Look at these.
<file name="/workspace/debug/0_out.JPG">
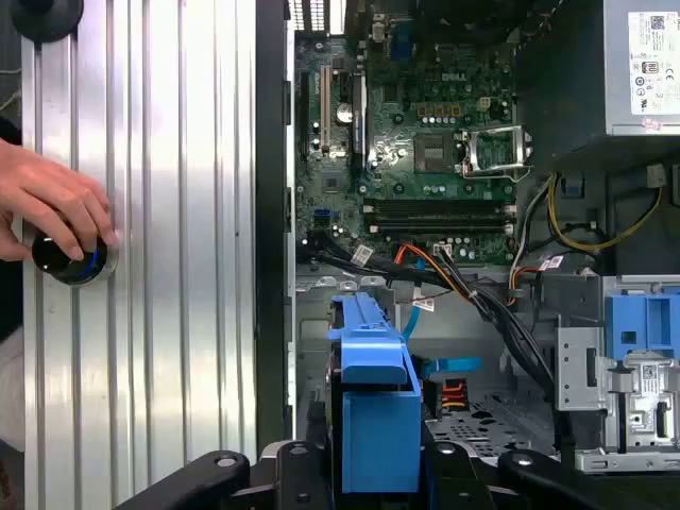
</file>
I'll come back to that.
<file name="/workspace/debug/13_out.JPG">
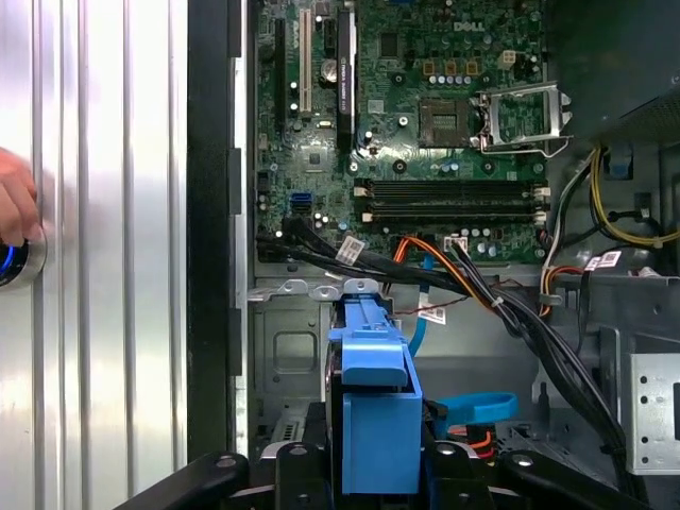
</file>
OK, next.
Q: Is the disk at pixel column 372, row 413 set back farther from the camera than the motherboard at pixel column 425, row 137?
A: no
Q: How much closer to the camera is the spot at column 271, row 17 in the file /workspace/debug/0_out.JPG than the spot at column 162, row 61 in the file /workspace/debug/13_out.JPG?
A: 3.0 inches
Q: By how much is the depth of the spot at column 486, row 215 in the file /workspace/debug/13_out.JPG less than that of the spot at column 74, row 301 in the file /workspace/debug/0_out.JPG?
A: 4.9 inches
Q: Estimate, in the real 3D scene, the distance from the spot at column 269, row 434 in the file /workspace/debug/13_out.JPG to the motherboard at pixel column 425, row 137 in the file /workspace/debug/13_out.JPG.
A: approx. 11.2 inches
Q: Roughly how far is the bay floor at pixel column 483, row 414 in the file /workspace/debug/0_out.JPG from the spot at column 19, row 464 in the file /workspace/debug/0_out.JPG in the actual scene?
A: approx. 20.5 inches
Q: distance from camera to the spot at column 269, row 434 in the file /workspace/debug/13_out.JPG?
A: approx. 14.1 inches
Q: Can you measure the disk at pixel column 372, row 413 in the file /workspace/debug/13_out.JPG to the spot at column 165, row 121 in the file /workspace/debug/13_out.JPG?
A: approx. 13.8 inches
